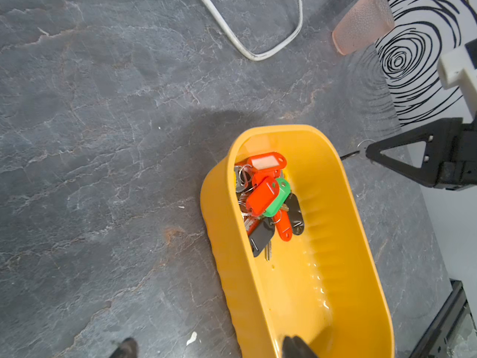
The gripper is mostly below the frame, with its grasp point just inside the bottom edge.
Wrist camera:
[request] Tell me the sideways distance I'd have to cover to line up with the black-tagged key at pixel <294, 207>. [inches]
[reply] right: 3.9 inches
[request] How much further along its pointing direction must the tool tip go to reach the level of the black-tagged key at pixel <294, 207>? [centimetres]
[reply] approximately 20.2 centimetres
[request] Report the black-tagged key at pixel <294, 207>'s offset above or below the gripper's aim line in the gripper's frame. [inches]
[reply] down: 1.9 inches
